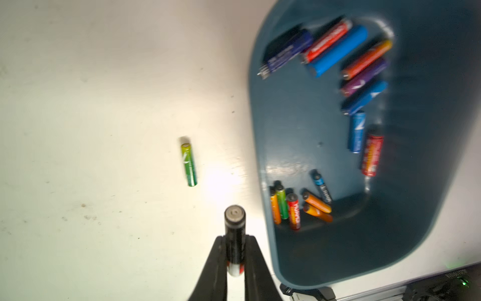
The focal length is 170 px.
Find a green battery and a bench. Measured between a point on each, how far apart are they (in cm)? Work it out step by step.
Green battery: pixel (189, 165), depth ≈ 16.6 cm
Bench: pixel (91, 104), depth ≈ 14.3 cm
Difference in the image plane ≈ 9.2 cm
Depth difference = 16.6 - 14.3 = 2.3 cm
Total distance = sqrt(difference in the image plane^2 + depth difference^2) = sqrt(9.2^2 + 2.3^2) = 9.5 cm
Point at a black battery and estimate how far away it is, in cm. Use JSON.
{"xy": [234, 221], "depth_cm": 7.4}
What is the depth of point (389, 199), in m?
0.20
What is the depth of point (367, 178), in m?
0.21
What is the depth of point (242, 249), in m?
0.08
